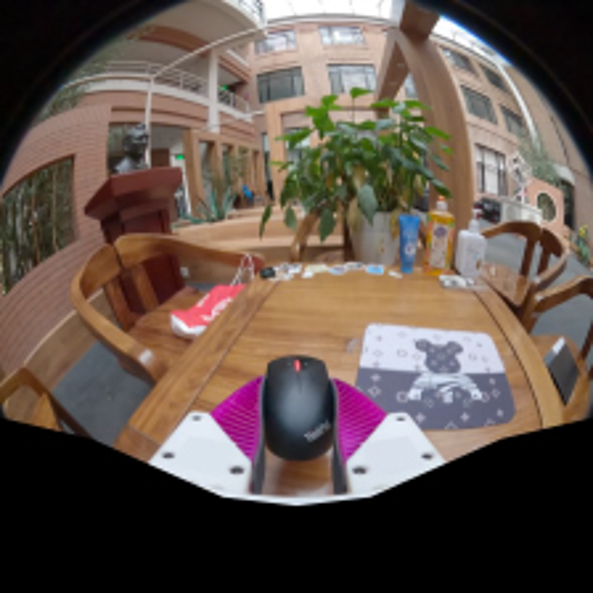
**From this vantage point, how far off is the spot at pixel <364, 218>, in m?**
0.960 metres

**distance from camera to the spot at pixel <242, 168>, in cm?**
572.8 centimetres

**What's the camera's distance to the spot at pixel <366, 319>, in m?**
0.422 metres

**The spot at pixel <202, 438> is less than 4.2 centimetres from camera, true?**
No

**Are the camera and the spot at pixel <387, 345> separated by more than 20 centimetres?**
Yes

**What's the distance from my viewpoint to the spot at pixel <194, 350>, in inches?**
14.6 inches

